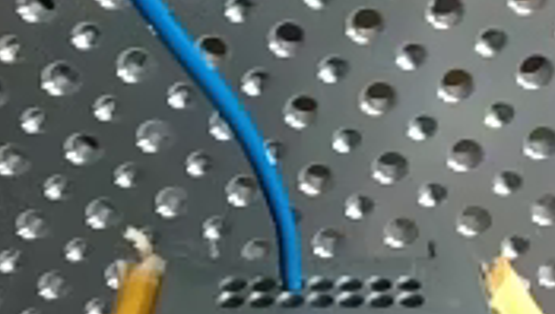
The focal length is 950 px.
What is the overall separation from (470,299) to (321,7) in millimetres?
134

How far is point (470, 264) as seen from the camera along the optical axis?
12.4cm

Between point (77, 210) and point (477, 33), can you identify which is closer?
point (477, 33)

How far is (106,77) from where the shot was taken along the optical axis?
0.25 m

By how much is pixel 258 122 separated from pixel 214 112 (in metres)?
0.01

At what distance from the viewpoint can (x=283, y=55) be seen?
0.24m

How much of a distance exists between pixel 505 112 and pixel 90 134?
11.0cm

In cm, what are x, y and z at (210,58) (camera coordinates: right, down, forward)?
(-1.7, -2.5, 24.7)

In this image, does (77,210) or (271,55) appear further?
(77,210)

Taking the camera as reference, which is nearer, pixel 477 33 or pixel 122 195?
pixel 477 33

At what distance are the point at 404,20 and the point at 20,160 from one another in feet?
0.36

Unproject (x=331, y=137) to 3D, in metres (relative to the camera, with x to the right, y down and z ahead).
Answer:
(0.014, -0.005, 0.252)

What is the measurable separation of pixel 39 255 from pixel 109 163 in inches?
1.44

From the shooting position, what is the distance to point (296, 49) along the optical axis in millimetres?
245

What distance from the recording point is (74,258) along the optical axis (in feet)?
0.90

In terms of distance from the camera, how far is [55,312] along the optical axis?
0.28m

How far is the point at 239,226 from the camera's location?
265 millimetres

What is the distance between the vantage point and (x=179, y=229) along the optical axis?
266 mm

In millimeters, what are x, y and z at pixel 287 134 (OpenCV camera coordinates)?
(3, -6, 252)

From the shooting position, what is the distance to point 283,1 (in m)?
0.24

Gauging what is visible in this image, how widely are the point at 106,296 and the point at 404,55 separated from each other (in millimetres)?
110
